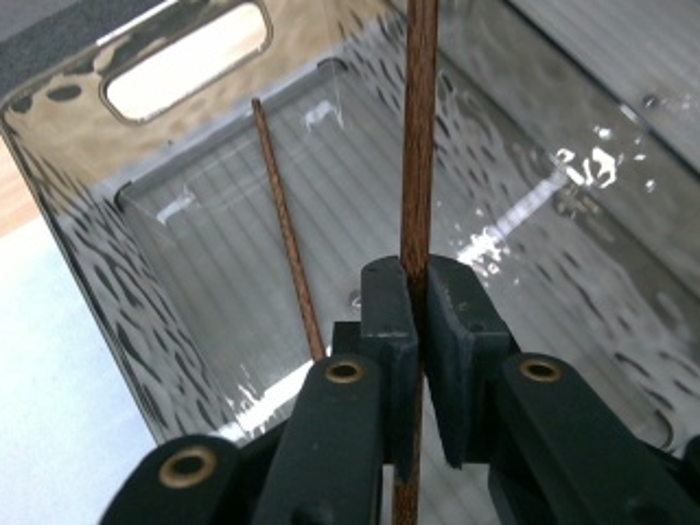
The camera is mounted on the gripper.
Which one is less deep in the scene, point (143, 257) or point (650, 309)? Point (650, 309)
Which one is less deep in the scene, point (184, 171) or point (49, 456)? Point (49, 456)
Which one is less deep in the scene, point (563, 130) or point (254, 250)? Point (563, 130)
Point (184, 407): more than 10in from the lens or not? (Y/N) N
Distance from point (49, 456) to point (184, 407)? Approximately 3.9in
